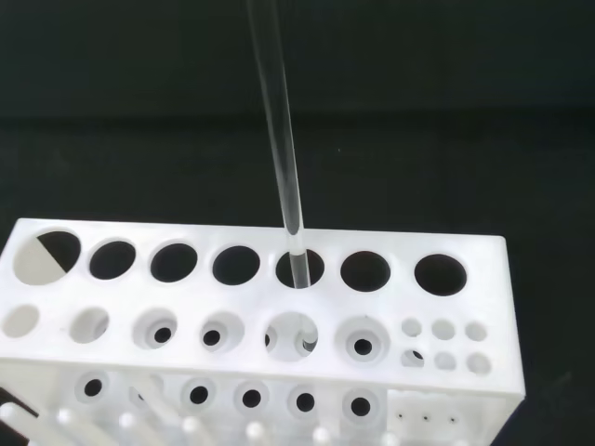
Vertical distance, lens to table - 30 cm
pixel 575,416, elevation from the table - 0 cm
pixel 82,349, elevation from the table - 9 cm
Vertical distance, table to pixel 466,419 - 5 cm
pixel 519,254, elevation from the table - 0 cm
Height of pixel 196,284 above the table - 9 cm
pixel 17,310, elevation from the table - 9 cm
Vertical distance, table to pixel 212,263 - 9 cm
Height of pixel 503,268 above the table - 9 cm
